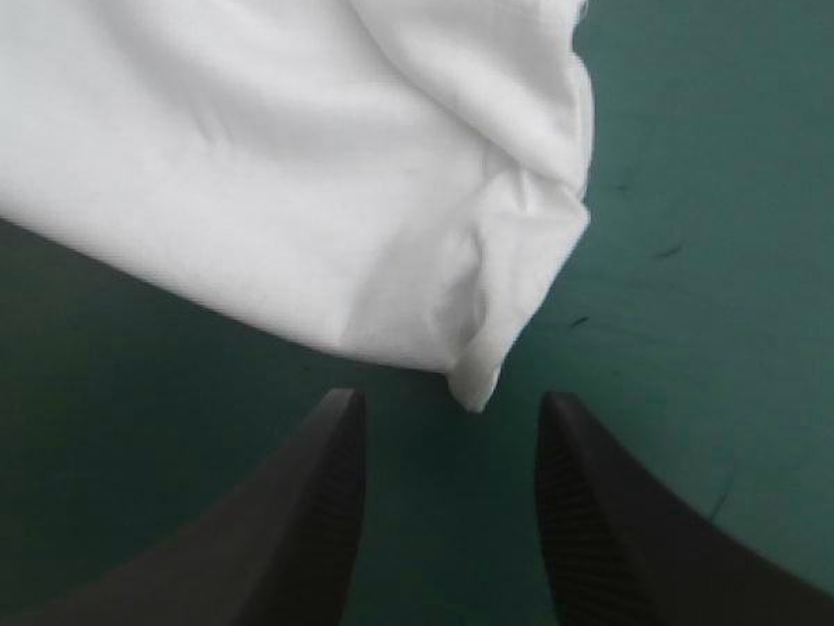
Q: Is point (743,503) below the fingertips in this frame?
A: Yes.
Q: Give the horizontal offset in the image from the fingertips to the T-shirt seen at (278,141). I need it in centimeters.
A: Probably 5.0 centimeters left.
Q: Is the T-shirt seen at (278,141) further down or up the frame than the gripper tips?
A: The T-shirt seen at (278,141) is further up in the frame.
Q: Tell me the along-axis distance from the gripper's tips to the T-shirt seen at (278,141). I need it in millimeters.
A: Looks like 97 millimeters.
